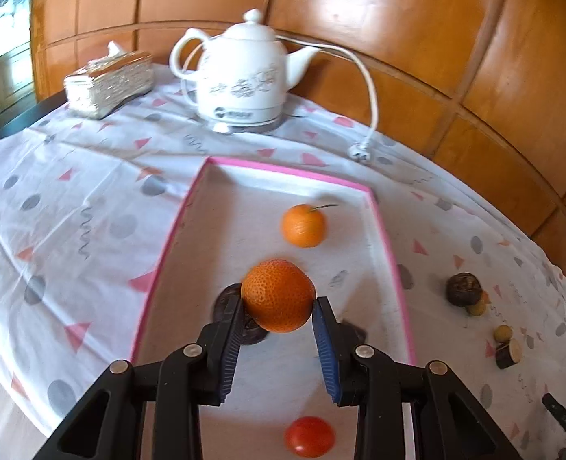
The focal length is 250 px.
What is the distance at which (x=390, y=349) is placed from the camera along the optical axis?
0.174 m

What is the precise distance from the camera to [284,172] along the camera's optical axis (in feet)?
0.872

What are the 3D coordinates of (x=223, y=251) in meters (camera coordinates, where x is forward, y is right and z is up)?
(0.208, -0.051, -0.018)

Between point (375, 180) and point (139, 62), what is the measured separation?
48.7 centimetres

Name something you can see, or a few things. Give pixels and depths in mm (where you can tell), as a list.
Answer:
- patterned cloth (56, 206)
- tomato (309, 436): 107 mm
- orange (278, 296): 110 mm
- pink-rimmed tray (382, 236): 230 mm

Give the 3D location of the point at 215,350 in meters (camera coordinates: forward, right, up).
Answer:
(0.072, -0.022, -0.039)

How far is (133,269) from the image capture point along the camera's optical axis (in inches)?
7.09

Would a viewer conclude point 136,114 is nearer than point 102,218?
No

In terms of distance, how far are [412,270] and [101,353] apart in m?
0.301

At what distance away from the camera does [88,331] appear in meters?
0.133

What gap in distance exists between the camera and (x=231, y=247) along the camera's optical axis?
8.40 inches

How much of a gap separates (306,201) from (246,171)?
0.240 feet

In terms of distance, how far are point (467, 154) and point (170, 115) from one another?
1.824 ft

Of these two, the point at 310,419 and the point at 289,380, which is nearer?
the point at 310,419

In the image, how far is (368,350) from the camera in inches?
2.80

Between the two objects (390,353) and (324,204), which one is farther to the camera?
(324,204)

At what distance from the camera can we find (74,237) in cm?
18.1

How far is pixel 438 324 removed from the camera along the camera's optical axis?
0.686 ft
